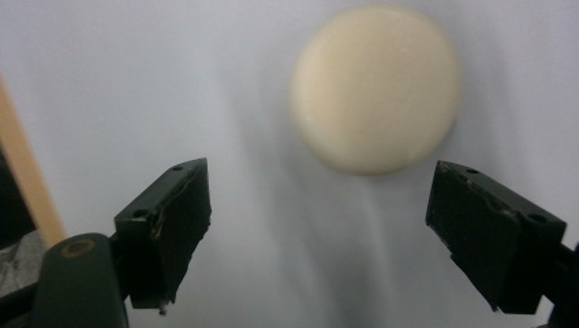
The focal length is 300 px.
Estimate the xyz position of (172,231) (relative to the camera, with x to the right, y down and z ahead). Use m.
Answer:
(-0.027, 0.016, 0.068)

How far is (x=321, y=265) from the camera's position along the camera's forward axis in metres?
0.157

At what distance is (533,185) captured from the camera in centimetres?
14.9

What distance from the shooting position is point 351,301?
0.160 metres

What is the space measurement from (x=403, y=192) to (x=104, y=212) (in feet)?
0.511

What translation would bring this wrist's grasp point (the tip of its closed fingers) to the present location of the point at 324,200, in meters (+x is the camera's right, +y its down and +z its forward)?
(0.009, 0.012, 0.040)

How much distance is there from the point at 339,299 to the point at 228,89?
12.4cm

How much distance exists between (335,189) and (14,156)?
168 millimetres

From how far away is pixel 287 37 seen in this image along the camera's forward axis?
0.142 metres

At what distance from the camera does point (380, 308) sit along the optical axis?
160mm

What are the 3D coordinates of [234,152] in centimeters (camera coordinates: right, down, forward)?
(-2.8, -0.6, 15.0)

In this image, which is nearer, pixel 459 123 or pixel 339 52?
pixel 339 52

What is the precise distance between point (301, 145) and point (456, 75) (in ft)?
0.238

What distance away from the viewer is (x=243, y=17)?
0.141 meters

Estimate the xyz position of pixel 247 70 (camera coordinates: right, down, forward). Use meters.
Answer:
(-0.020, -0.045, 0.144)

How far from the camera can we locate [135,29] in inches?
5.60

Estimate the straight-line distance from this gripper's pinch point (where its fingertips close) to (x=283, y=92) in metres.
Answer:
0.054

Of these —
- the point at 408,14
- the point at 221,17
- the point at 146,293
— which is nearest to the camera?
the point at 146,293

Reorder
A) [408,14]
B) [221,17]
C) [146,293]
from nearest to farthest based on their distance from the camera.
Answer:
[146,293] → [408,14] → [221,17]

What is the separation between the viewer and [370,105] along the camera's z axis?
0.357 feet

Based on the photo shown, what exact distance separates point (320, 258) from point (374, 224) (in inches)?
1.33

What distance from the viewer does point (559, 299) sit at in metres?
0.061

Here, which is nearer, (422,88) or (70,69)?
(422,88)

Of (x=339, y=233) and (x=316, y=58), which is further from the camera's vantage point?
(x=339, y=233)

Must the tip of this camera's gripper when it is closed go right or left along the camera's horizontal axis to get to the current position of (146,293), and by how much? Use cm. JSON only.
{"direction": "left", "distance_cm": 4.0}

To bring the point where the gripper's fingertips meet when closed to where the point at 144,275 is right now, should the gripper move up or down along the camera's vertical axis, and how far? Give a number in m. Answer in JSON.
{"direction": "down", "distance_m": 0.017}

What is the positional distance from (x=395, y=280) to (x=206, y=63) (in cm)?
14.8
